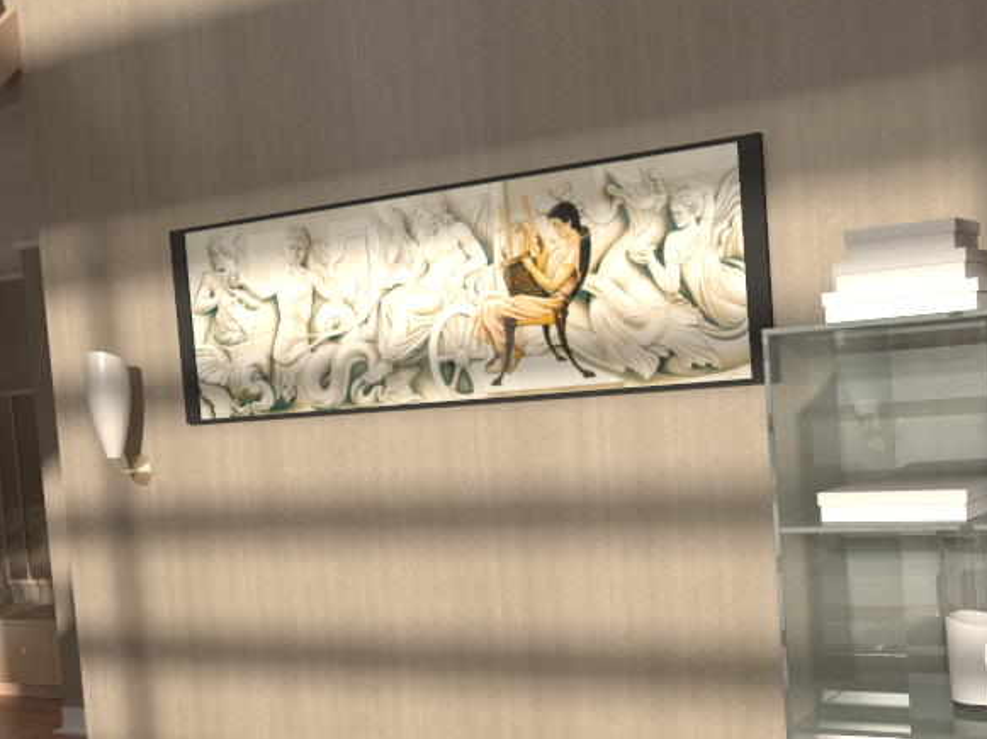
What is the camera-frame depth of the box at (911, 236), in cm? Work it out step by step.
Edge pixels: (845, 248), (980, 231)
Real size across the line of sight ≈ 21.4 cm
Apparent size = √((980 − 845)² + (248 − 231)²) = 136 px
Focal length ≈ 1510 px
Depth = focal length × real size / apparent size = 1510 × 21.4 / 136 = 237.6 cm
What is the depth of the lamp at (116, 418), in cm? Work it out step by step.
Edge pixels: (105, 352), (136, 484)
Real size across the line of sight ≈ 35.1 cm
Apparent size = √((136 − 105)² + (484 − 352)²) = 136 px
Depth = focal length × real size / apparent size = 1510 × 35.1 / 136 = 389.7 cm
